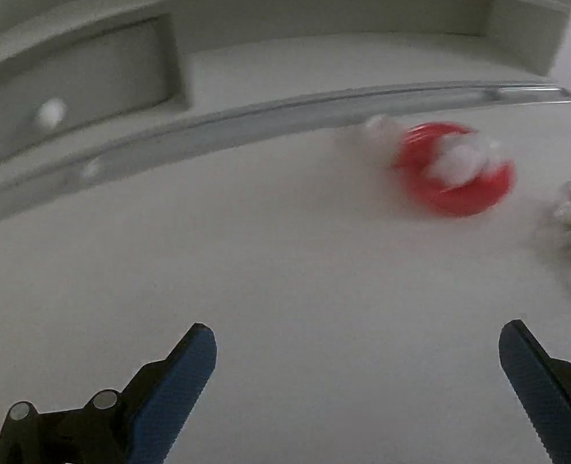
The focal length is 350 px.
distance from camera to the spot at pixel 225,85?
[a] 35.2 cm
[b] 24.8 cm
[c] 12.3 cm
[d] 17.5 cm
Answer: a
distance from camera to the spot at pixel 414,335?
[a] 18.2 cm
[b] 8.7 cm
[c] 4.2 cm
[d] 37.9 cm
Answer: a
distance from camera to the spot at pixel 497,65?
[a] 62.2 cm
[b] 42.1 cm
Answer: b
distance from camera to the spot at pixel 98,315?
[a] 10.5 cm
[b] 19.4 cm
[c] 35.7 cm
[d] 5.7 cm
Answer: b
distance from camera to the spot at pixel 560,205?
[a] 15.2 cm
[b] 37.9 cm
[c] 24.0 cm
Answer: c
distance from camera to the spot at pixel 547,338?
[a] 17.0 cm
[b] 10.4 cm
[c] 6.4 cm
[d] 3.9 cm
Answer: a
